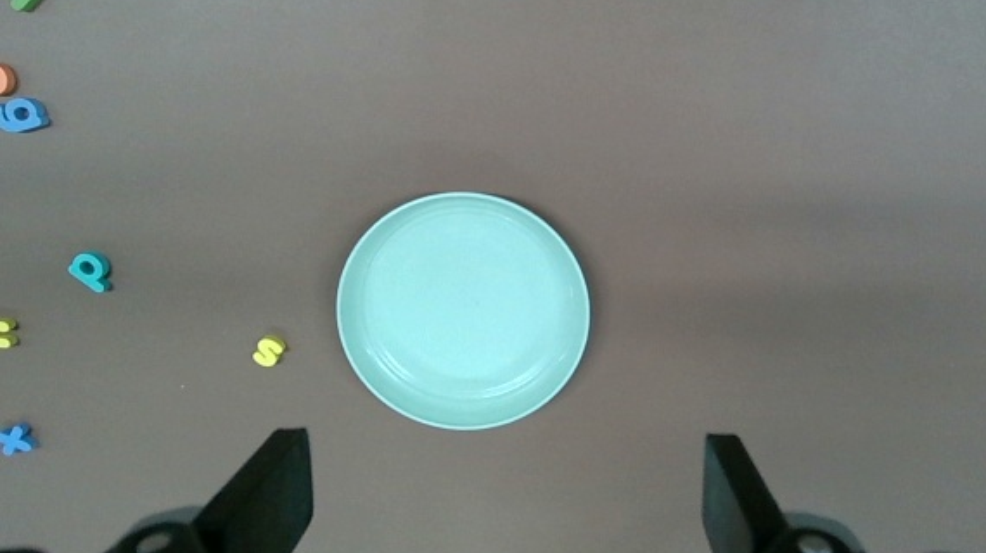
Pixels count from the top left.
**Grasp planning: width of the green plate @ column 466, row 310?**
about 7.8 inches

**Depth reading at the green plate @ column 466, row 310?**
about 21.4 inches

